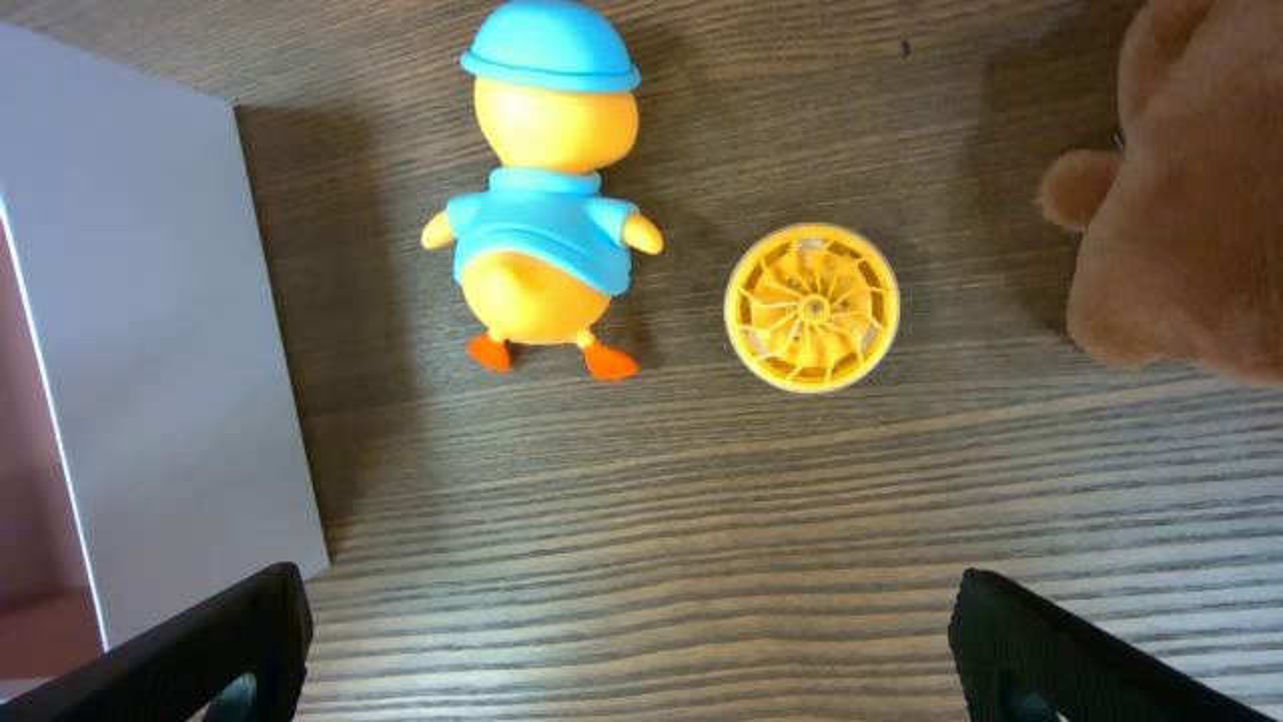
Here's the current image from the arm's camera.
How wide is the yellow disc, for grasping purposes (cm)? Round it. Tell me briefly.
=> Side to side, the width of the yellow disc is about 5 centimeters.
